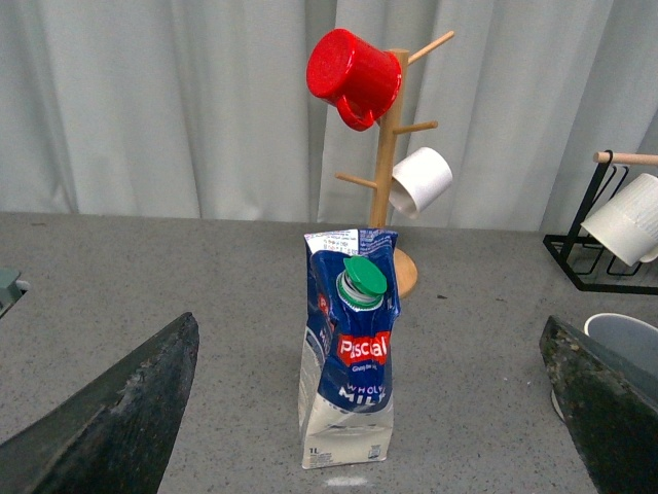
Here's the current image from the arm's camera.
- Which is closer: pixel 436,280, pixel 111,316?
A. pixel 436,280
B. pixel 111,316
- B
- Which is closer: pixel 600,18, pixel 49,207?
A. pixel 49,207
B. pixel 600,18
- B
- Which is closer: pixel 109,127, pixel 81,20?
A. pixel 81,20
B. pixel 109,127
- A
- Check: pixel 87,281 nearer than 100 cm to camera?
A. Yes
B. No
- A
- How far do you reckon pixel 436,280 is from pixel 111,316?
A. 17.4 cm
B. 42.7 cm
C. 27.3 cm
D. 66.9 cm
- B
